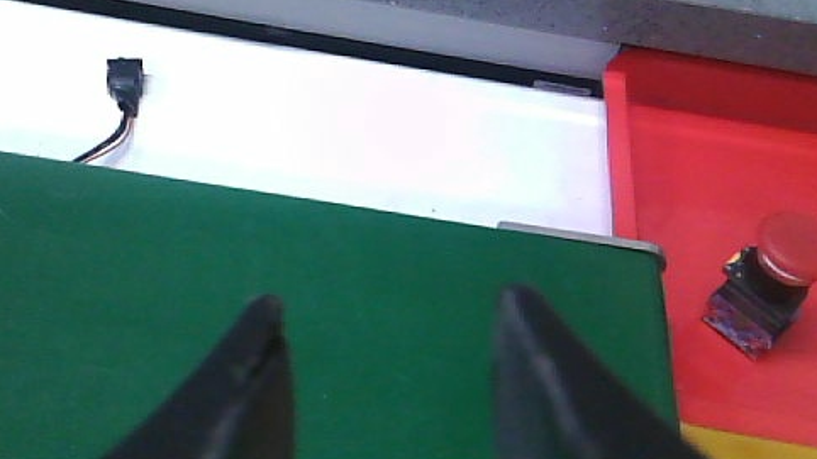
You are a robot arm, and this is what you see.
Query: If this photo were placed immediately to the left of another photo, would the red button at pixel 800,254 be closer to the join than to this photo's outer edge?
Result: Yes.
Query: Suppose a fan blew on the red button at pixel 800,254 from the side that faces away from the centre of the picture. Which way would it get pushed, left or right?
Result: Left.
